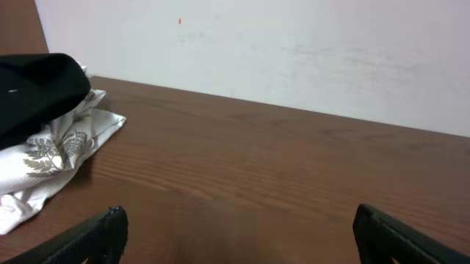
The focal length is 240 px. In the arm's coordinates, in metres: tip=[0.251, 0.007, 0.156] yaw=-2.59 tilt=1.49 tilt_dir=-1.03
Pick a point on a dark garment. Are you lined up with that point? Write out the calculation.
Dark garment: pixel (45, 83)
Going straight down, the gripper lands: below the picture
Gap right in the picture ~ -0.226 m
Gap up in the picture ~ 0.206 m
Picture right, in the arm's axes = (cos(yaw), sin(yaw)) = (cos(-2.59), sin(-2.59)) = (-0.852, -0.524)
Picture up, in the arm's axes = (-sin(yaw), cos(yaw)) = (0.524, -0.852)
Move = gap right * picture right + gap up * picture up = -0.226 * (-0.852, -0.524) + 0.206 * (0.524, -0.852) = (0.300, -0.057) m
Target = tip + move = (0.251, 0.007) + (0.300, -0.057) = (0.551, -0.050) m
Length of the move = sqrt(0.300**2 + (-0.057)**2) = 0.305 m
Lined up (within 0.02 m)? 0.305 >= 0.02, so no
